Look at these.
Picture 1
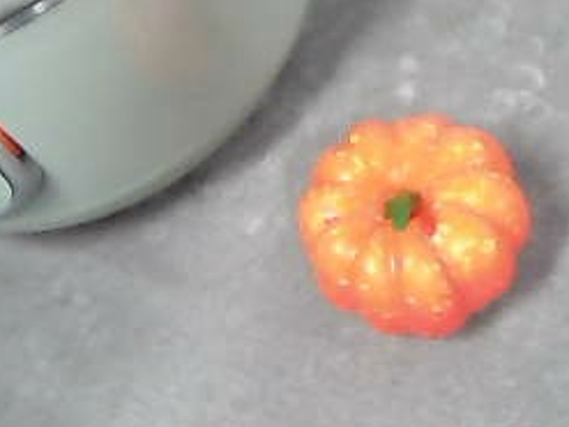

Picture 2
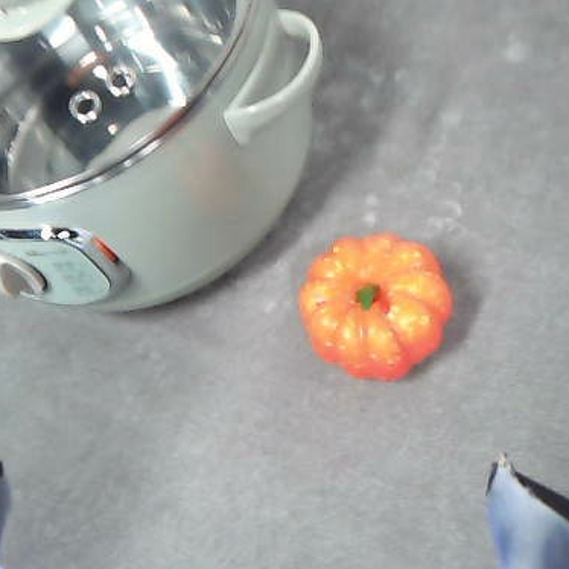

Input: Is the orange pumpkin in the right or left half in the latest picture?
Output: right
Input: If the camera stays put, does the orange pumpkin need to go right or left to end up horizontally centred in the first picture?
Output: left
